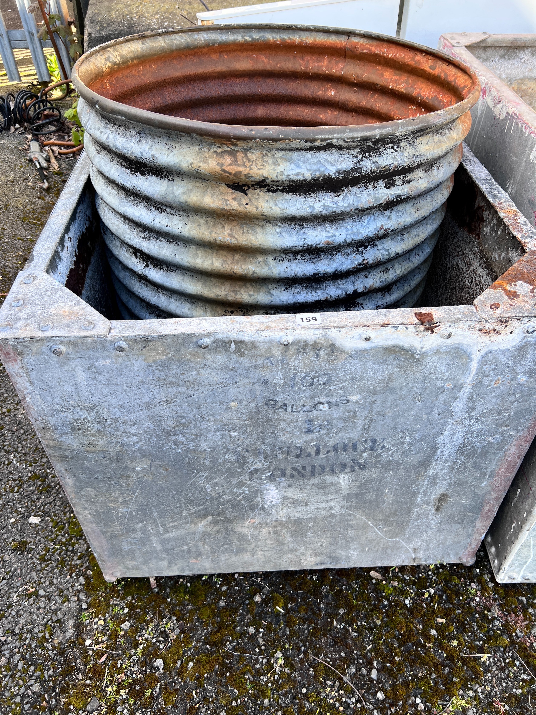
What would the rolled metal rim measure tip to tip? Along its longest axis, the rolled metal rim measures 60.6 cm.
